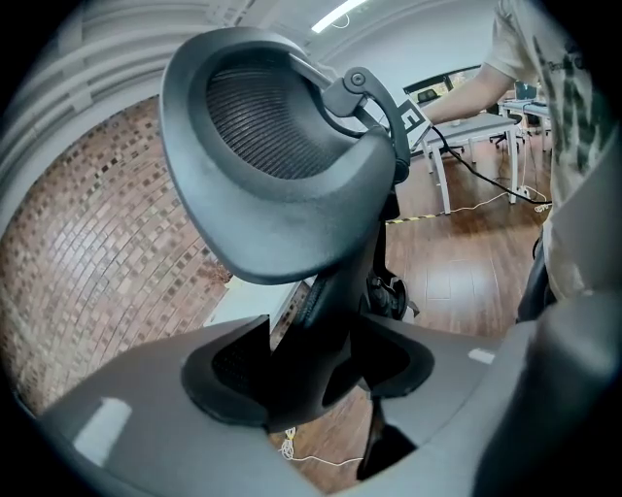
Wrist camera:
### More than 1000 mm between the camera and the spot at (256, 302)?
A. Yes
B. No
B. No

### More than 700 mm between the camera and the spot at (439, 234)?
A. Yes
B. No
A. Yes

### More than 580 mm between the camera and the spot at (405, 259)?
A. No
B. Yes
B. Yes

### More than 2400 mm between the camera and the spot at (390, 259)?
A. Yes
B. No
B. No

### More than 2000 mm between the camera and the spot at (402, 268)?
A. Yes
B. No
B. No

